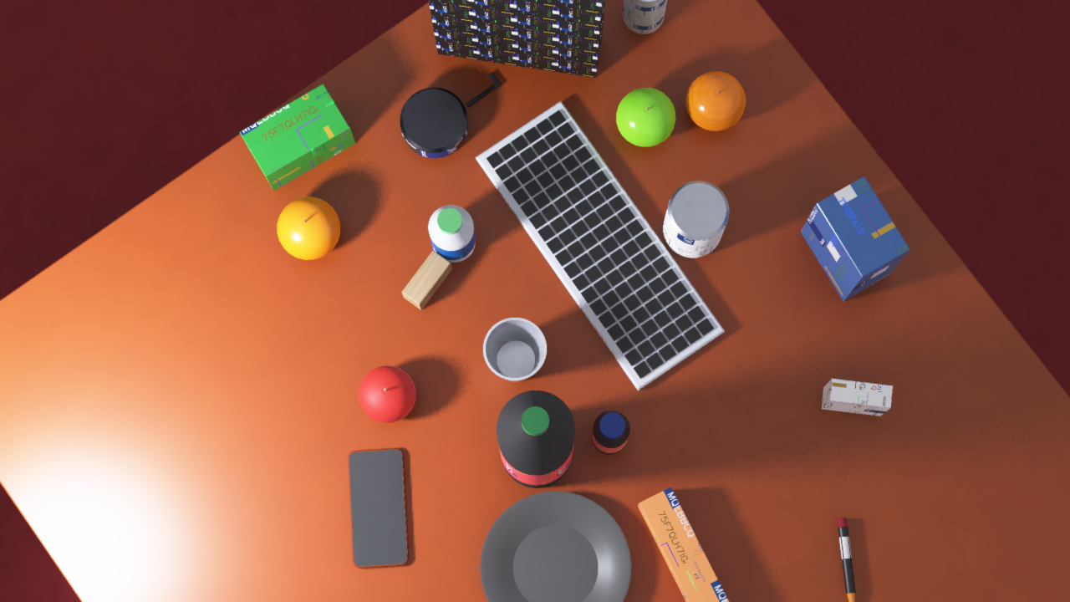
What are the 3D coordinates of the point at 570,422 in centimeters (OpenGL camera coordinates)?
(4.0, -13.6, -226.8)

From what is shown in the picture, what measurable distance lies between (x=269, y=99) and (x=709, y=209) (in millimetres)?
1241

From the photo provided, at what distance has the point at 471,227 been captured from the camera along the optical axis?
97.32 inches

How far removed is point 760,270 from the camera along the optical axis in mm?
2545

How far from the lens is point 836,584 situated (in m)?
2.472

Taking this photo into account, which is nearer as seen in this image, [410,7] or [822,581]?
[822,581]

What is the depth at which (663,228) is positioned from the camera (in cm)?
254.9

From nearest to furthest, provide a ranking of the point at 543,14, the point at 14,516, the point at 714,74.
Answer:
the point at 543,14, the point at 714,74, the point at 14,516

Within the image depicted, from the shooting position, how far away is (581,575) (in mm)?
2472

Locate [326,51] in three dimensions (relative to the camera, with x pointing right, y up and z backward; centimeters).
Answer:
(-35.7, 42.7, -348.6)

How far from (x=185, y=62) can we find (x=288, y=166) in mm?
1046

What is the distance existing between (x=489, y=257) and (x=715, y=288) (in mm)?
286

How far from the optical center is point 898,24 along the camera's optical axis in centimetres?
348.9

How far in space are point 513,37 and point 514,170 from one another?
0.174m

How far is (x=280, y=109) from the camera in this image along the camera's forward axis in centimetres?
250.9

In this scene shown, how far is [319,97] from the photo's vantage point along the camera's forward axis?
2512mm
